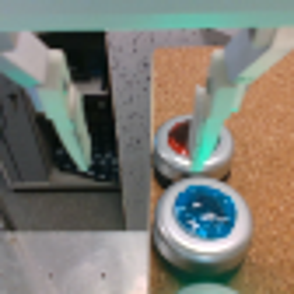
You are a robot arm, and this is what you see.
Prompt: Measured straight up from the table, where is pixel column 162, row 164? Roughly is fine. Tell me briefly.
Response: Pixel column 162, row 164 is 1 in above the table.

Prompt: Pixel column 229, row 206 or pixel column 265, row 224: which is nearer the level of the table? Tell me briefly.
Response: Of pixel column 229, row 206 and pixel column 265, row 224, pixel column 265, row 224 is lower.

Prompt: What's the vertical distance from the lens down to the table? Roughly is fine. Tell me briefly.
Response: The lens's height over the table is 10 in.

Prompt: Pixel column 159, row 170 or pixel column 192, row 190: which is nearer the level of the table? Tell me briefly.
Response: The one that's lower is pixel column 159, row 170.

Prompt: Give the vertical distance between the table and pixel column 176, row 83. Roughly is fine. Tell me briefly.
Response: Relative to the table, the height of pixel column 176, row 83 is 0 in.

